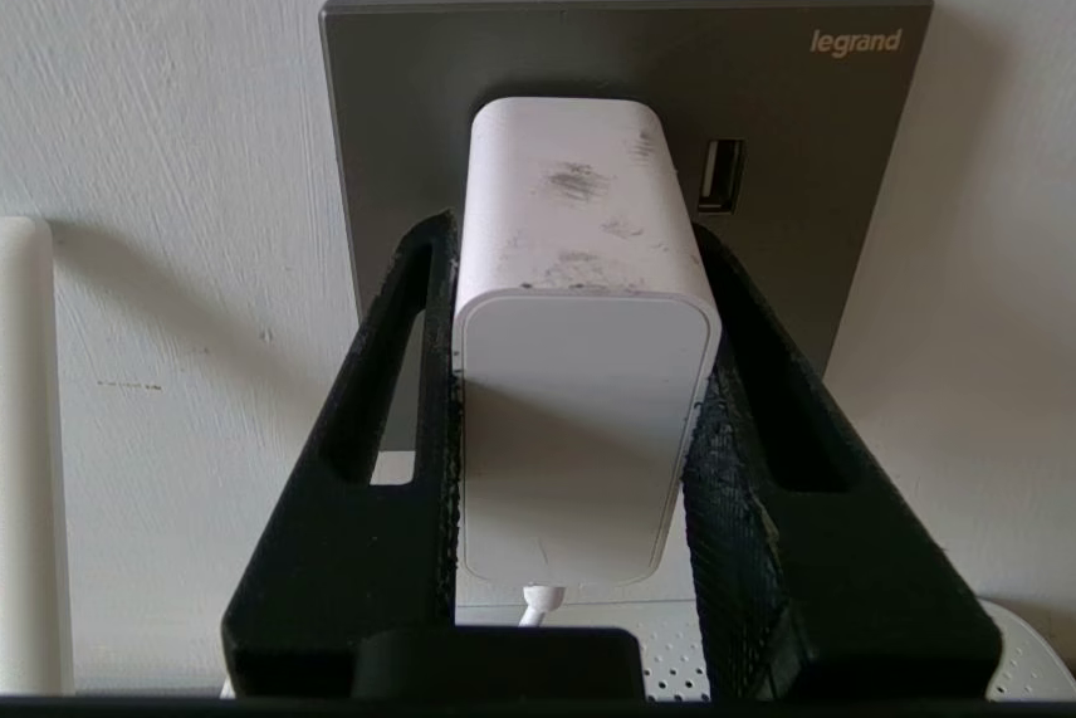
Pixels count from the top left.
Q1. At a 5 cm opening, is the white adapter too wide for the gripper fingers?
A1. no

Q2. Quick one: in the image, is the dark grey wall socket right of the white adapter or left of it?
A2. right

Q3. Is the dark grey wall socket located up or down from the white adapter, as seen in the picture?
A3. up

